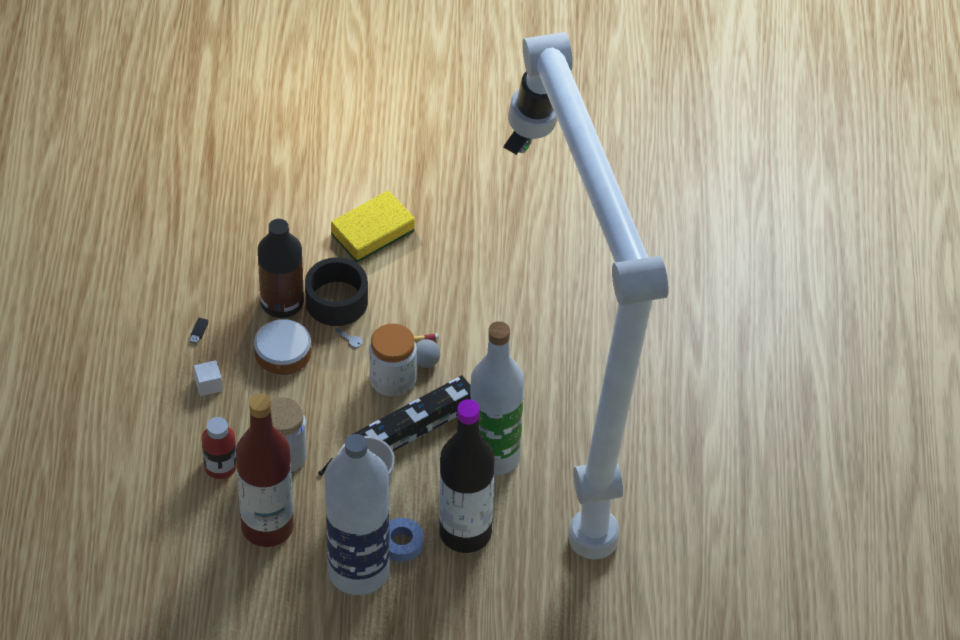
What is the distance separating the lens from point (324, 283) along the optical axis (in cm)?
500.3

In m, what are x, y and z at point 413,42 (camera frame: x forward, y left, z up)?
(5.312, 0.108, 0.449)

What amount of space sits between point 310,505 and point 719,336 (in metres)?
0.685

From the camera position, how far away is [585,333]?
4956 millimetres

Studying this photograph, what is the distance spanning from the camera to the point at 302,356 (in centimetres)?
488.1

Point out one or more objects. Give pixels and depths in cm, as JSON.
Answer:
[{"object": "can", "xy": [282, 347], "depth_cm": 488.6}, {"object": "cube", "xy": [208, 378], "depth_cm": 485.0}]

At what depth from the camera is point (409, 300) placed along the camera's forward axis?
196.41 inches

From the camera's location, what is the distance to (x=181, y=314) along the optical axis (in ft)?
16.290

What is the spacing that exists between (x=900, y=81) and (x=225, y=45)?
1090 millimetres

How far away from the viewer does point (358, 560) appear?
15.068 feet

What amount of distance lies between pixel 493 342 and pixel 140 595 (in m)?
0.621

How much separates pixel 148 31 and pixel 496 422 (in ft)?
3.420

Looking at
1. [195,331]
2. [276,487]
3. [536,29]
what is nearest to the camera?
[276,487]

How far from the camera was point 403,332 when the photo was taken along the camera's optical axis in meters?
4.827

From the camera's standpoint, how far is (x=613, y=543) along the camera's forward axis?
4.693m

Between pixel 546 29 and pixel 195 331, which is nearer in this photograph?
pixel 195 331

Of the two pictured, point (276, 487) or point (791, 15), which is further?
point (791, 15)

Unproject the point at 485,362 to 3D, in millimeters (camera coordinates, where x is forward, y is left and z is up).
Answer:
(4631, -8, -60)
